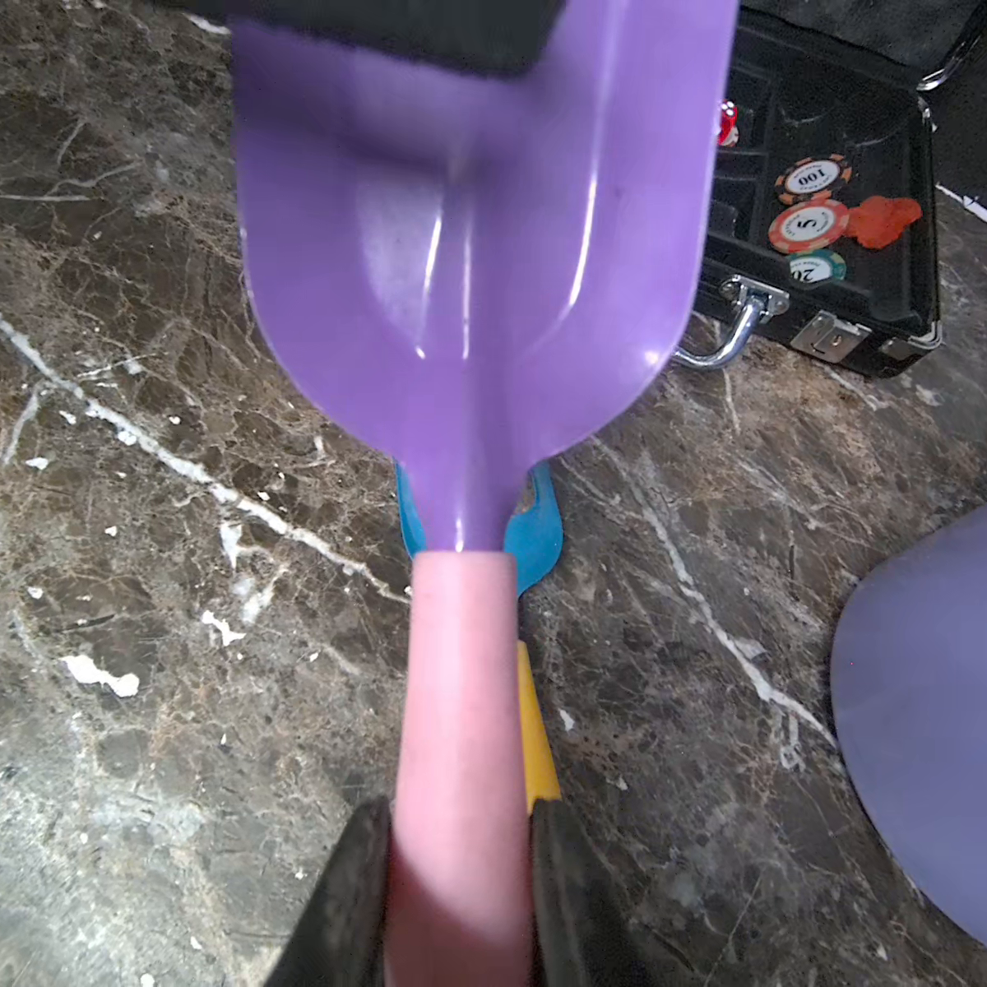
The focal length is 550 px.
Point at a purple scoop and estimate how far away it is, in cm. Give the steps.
Position in the image: (474, 224)
Opposite edges: (248, 278), (697, 273)
Apparent span = √((697 - 248)² + (278 - 273)²) = 449 px
True span ≈ 6.9 cm
Distance = focal length × true span / apparent span = 550 × 6.9 / 449 = 8.5 cm
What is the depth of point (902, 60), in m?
0.360
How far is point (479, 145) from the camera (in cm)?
8.9
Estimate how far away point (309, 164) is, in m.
0.085
